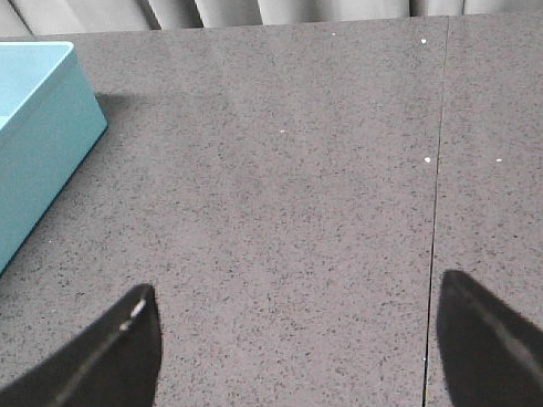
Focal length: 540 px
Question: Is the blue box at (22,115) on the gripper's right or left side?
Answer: left

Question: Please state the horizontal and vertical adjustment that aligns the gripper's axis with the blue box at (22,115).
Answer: 24.1cm to the left, 5.3cm down

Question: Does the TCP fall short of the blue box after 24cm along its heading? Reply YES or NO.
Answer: YES

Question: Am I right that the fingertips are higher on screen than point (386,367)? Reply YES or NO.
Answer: YES

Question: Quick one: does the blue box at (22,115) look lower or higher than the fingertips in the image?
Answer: higher

